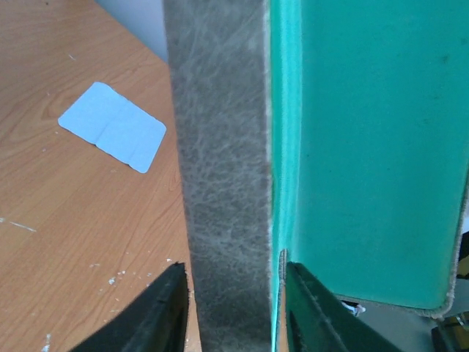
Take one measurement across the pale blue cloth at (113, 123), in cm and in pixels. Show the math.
Actual size ~ 13.9 cm
Edge pixels: (76, 101), (157, 148)
Size in the image = sqrt((157 - 76)**2 + (148 - 101)**2) = 94 px
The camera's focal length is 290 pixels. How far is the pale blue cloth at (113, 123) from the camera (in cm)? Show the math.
Depth = focal length * actual size / size in the image = 290 * 13.9 / 94 = 42.9 cm
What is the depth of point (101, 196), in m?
0.365
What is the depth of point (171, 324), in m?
0.081
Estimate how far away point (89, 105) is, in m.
0.436
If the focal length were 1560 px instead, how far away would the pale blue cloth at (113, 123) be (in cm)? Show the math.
Depth = focal length * actual size / size in the image = 1560 * 13.9 / 94 = 230.7 cm
